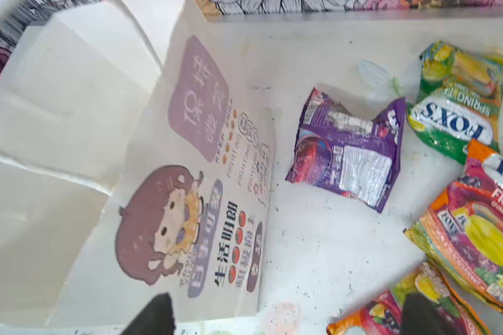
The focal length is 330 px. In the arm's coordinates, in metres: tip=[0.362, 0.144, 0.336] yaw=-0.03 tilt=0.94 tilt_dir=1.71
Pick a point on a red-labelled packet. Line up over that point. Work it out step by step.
Red-labelled packet: at (367, 332)
Going straight down, the gripper lands at: (344, 301)
Offset right in the image: about 0.023 m
Offset up in the image: about -0.026 m
Image right, in the arm's axes = (cos(yaw), sin(yaw)) = (cos(-0.03), sin(-0.03)) = (1.000, -0.030)
Image up, in the arm's axes = (-sin(yaw), cos(yaw)) = (0.030, 1.000)
Move = offset right * image right + offset up * image up = 0.023 * (1.000, -0.030) + (-0.026) * (0.030, 1.000) = (0.022, -0.027) m
Target = tip + move = (0.362, 0.144) + (0.022, -0.027) = (0.384, 0.117) m
Distance to move = sqrt(0.022^2 + (-0.027)^2) = 0.035 m
Lined up to begin with (within 0.02 m)? 0.035 >= 0.02, so no
